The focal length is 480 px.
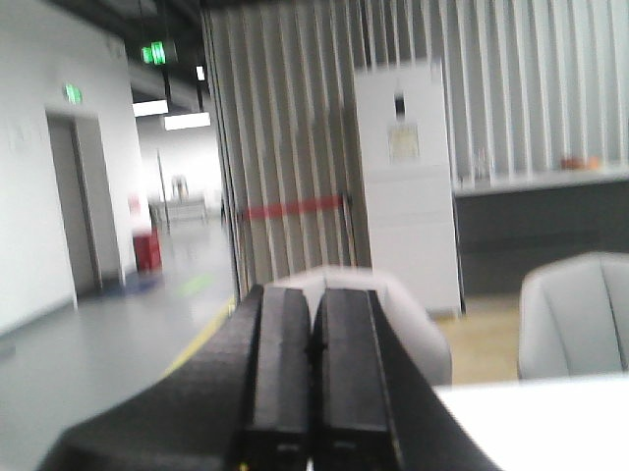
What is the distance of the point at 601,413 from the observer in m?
0.767

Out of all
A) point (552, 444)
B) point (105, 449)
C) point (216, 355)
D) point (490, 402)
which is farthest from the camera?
point (490, 402)

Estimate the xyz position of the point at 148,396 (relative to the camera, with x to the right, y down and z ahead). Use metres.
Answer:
(-0.025, 0.027, 0.073)

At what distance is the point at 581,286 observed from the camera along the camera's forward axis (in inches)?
43.02

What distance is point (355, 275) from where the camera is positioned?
1259 millimetres

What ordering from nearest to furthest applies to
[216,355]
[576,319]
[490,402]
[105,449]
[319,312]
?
[105,449] < [216,355] < [319,312] < [490,402] < [576,319]

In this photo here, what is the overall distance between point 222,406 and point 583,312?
1.177m

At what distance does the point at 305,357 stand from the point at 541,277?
1.171 m

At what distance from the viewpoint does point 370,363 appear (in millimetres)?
85

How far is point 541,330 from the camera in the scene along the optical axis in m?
1.029

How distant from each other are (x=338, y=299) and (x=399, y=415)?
0.035 m

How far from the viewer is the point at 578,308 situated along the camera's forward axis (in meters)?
1.068

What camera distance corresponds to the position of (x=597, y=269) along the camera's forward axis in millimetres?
1116

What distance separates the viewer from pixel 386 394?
0.078m

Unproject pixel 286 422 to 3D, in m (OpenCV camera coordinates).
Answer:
(-0.004, 0.031, 0.073)

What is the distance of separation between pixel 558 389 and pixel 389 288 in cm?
44.3

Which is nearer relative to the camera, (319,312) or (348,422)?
(348,422)

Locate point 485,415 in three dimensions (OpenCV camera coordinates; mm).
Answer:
(280, 334, 802)

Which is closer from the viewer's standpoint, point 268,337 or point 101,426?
point 101,426

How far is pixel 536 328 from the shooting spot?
1.028m

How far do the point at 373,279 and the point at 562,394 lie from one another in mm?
510

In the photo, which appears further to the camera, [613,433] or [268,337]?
[613,433]

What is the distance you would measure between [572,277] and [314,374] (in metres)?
1.186
